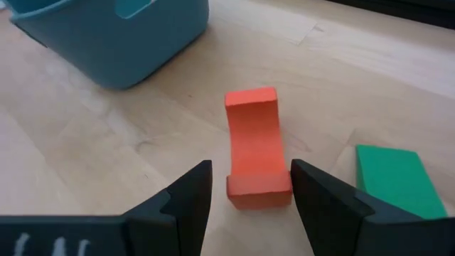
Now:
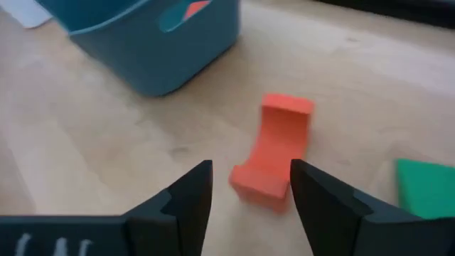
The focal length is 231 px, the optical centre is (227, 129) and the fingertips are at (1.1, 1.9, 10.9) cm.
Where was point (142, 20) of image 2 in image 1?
[95, 5]
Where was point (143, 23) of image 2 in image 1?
[97, 8]
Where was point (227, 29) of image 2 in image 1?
[193, 18]
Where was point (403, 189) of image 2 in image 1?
[361, 173]
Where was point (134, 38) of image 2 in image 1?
[87, 24]
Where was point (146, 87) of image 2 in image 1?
[107, 78]
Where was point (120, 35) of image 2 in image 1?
[71, 21]
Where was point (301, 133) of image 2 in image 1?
[274, 125]
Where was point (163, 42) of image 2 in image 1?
[121, 29]
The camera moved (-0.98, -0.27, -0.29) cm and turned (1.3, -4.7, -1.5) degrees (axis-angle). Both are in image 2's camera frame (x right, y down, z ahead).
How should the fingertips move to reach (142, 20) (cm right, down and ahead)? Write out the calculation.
Match in image 1: (95, 5)
Lens distortion: small
With the camera's turn undone = (95, 5) rotated by (-1.3, 4.7, 1.5) degrees = (123, 14)
Disparity in x = 123 - 142 = -19 px
Pixels from centre = 123 - 227 = -104 px
Depth = (focal length * move right - pixels from centre * move ahead) / disparity = (231 * (-0.98) - (-104) * (-0.29)) / (-19) = (-226.38 - 30.16) / (-19) = -256.54 / (-19) = 13.5 cm
Right of the camera = (x - centre x) * depth / focal length = (142 - 227) * 13.5 / 231 = -5.0 cm
Down from the camera = (y - centre y) * depth / focal length = (20 - 129) * 13.5 / 231 = -6.4 cm
Offset = (right, down, depth) - fingertips = (-5.0, -6.4, 13.5) - (1.1, 1.9, 10.9) = (-6.1, -8.3, 2.6) cm
Would closing now pinch that exact spot? no
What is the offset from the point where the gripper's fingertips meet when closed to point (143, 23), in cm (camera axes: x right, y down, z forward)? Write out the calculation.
Match in image 1: (97, 8)
Lens distortion: small
With the camera's turn undone = (97, 8) rotated by (-1.3, 4.7, 1.5) degrees = (125, 16)
Disparity in x = 125 - 143 = -18 px
Pixels from centre = 125 - 227 = -102 px
Depth = (focal length * move right - pixels from centre * move ahead) / disparity = (231 * (-0.98) - (-102) * (-0.29)) / (-18) = (-226.38 - 29.58) / (-18) = -255.96 / (-18) = 14.2 cm
Right of the camera: about -5.3 cm
Down from the camera: about -6.6 cm
Offset = (right, down, depth) - fingertips = (-5.3, -6.6, 14.2) - (1.1, 1.9, 10.9) = (-6.4, -8.5, 3.3) cm
Would closing now pinch that exact spot? no
